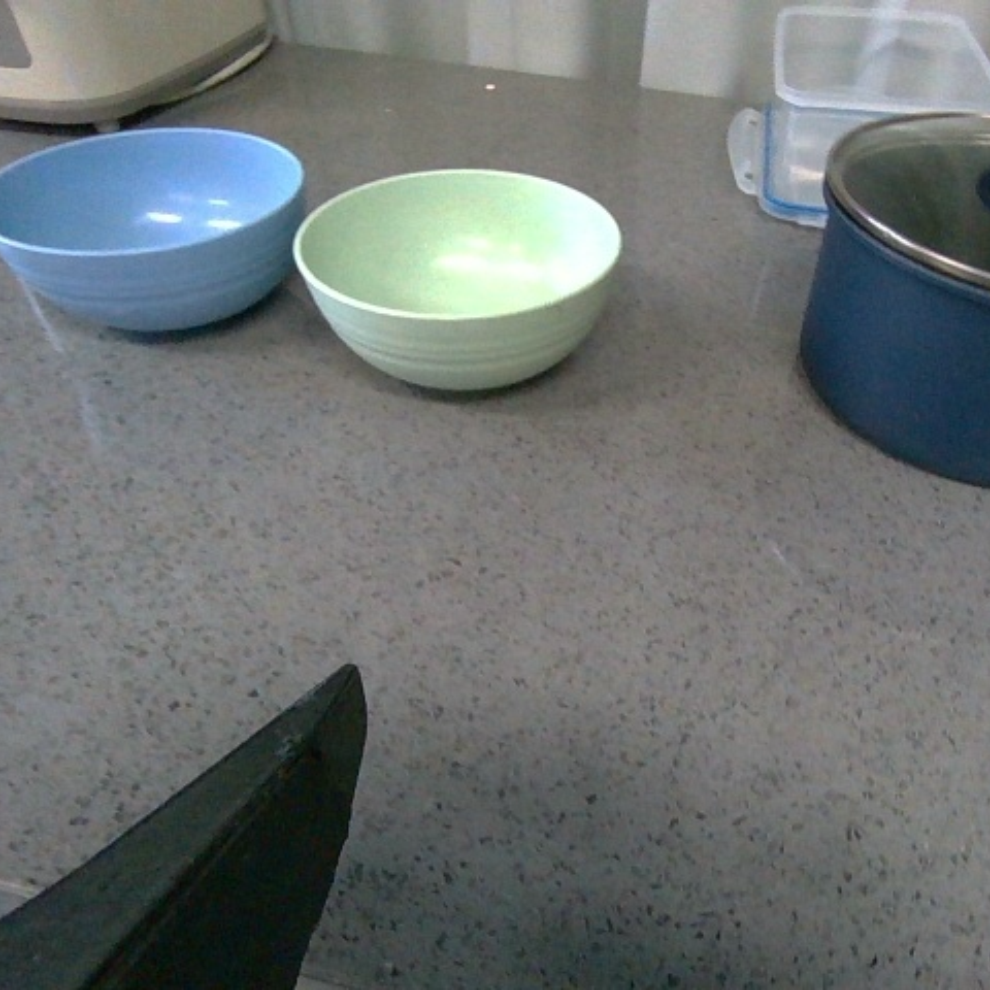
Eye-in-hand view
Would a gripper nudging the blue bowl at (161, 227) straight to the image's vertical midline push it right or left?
Right.
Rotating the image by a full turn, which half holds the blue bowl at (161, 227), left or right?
Left.
